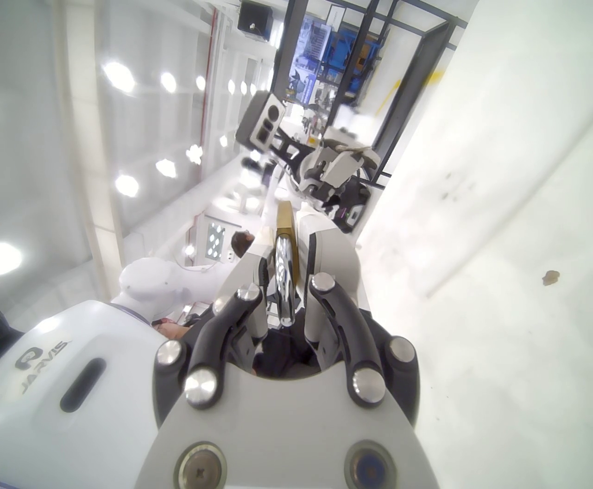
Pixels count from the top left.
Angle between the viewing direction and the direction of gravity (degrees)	85
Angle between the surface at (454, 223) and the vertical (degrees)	90
